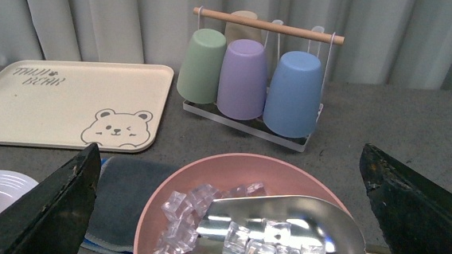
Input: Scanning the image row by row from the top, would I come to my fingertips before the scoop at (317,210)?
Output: Yep.
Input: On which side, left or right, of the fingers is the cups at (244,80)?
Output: Pretty sure it's right.
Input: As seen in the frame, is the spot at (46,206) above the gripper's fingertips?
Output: Nope.
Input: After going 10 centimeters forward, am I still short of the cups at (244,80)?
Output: yep
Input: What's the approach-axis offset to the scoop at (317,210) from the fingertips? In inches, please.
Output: Approx. 5 inches.
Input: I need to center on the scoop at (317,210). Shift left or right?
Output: I'm going with right.
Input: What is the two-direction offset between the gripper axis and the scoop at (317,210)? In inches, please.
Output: It's 4 inches right and 7 inches down.
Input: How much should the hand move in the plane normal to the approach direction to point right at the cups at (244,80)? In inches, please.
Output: Move the gripper 2 inches right and 6 inches down.
